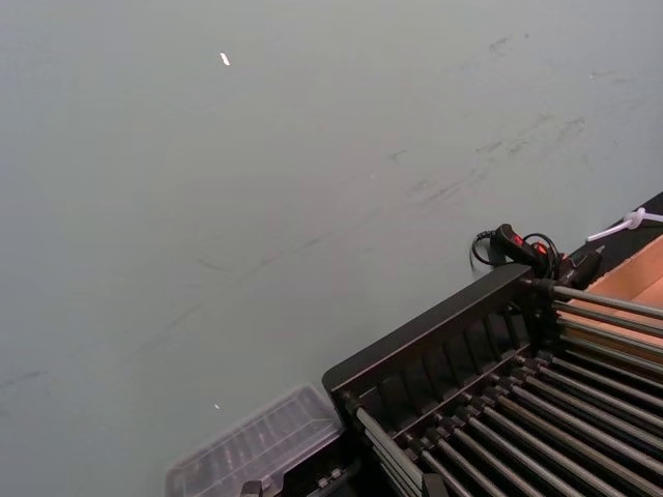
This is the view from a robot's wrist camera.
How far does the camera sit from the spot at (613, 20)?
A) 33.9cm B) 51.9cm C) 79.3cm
B) 51.9cm
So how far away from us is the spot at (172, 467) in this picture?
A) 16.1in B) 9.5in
A) 16.1in
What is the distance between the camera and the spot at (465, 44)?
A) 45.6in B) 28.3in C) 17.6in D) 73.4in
C) 17.6in
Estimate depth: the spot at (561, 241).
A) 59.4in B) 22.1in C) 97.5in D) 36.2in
B) 22.1in
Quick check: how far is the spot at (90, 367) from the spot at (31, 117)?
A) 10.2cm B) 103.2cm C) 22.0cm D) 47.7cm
C) 22.0cm
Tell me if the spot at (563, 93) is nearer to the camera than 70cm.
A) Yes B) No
A) Yes
